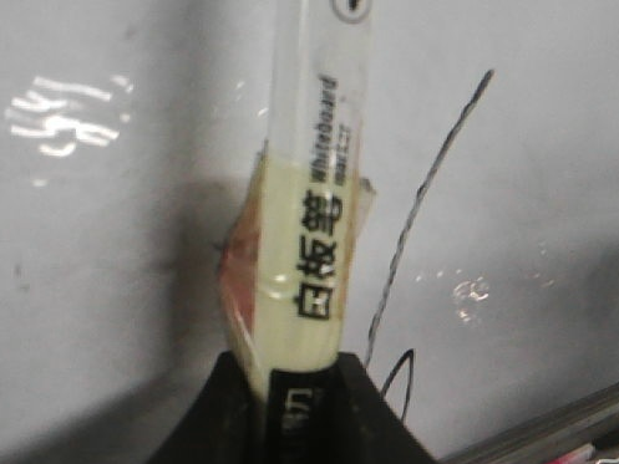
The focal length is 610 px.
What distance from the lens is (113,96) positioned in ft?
0.35

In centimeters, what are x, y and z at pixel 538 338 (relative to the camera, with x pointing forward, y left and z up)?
(21.4, -7.8, -3.6)

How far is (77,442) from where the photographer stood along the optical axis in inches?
4.85

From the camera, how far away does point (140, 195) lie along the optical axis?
115 mm

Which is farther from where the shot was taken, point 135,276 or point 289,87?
point 135,276

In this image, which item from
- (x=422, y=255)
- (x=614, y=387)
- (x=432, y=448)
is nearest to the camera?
(x=422, y=255)

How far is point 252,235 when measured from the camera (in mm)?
106

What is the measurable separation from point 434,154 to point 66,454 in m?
0.11

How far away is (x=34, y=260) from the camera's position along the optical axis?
107mm

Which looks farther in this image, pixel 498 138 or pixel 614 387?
pixel 614 387

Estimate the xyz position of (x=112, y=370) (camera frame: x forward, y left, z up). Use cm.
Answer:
(12.3, 3.9, -2.8)

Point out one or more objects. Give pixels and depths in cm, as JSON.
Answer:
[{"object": "whiteboard marker", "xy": [314, 199], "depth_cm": 9.1}]

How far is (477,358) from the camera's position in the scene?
196mm

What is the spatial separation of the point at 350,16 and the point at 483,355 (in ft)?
0.46

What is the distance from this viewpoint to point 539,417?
0.768 ft

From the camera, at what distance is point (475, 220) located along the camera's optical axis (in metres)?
0.17

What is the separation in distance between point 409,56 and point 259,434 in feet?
0.30

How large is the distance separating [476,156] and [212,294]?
8.2 centimetres
